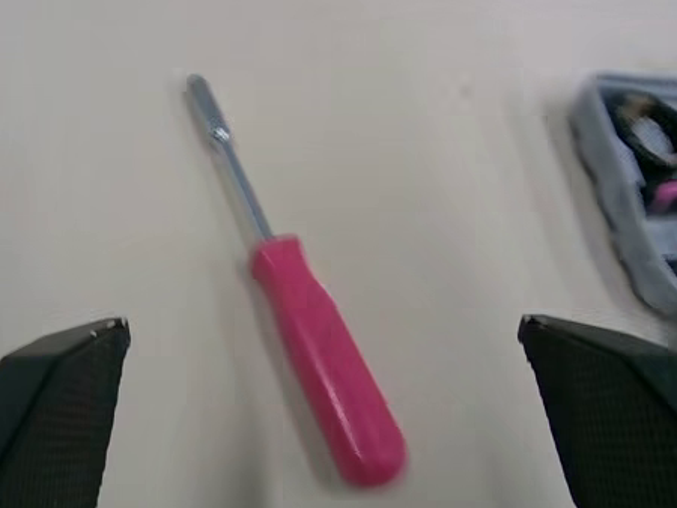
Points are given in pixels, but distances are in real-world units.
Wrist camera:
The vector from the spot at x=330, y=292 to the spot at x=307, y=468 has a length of 2.5 in.
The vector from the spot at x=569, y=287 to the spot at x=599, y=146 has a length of 2.8 in.
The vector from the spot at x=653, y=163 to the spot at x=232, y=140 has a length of 7.2 in.
